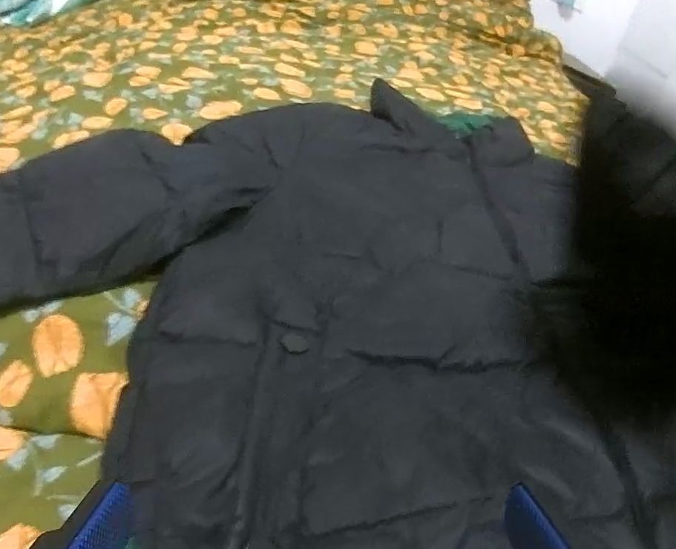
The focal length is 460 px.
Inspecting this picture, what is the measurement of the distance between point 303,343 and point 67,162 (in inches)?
9.59

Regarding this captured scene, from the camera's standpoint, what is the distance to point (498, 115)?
66.7 cm

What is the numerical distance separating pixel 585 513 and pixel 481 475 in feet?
0.190

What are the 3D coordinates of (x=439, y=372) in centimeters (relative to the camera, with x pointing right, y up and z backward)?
(5.5, -5.1, -23.7)

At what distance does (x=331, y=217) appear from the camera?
1.017ft

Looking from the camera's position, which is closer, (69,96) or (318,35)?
(69,96)

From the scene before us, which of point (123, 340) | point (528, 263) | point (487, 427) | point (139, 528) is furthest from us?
point (528, 263)

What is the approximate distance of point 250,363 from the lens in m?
0.219

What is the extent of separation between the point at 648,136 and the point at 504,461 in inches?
6.48

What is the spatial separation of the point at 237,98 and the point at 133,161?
0.784 ft

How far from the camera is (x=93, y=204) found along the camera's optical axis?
278 mm

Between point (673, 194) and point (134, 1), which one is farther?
point (134, 1)

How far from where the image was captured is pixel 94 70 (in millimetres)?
563

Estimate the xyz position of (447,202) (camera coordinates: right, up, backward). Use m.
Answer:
(0.092, 0.063, -0.376)

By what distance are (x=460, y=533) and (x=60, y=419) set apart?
0.683 ft

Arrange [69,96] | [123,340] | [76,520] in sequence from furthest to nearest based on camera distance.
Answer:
[69,96] → [123,340] → [76,520]

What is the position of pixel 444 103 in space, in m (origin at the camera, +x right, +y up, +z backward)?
(0.162, 0.264, -0.650)

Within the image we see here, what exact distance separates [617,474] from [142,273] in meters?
0.298

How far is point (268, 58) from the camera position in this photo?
695 mm

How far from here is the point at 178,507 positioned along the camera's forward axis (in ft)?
0.512

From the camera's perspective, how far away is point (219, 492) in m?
0.164

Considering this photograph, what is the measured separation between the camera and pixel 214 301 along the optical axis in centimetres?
24.3

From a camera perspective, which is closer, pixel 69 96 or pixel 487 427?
pixel 487 427
